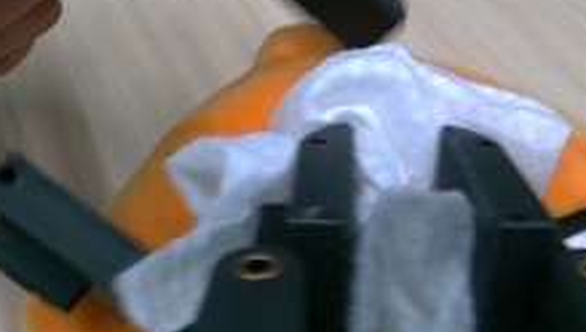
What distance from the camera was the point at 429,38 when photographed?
27.6cm

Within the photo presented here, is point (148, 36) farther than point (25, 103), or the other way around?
point (148, 36)

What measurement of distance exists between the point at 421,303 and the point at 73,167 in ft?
0.520

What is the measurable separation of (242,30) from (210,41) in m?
0.017

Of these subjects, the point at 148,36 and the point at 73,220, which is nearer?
the point at 73,220

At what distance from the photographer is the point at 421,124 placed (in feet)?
0.313

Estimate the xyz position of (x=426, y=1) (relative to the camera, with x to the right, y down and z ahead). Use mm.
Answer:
(70, -86, 295)

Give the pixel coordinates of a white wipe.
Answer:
[413, 212]

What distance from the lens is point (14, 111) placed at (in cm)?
21.7

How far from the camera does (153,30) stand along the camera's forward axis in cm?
25.4

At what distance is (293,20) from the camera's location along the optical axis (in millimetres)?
270

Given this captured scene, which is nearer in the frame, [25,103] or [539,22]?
[25,103]

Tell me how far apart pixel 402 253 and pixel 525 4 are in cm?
27.5

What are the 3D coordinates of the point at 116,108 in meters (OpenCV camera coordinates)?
(-0.066, -0.022, 0.224)

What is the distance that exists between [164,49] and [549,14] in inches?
8.07

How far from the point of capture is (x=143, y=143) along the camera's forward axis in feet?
0.707

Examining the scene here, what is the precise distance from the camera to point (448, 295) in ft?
0.253

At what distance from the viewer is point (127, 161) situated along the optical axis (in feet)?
0.688
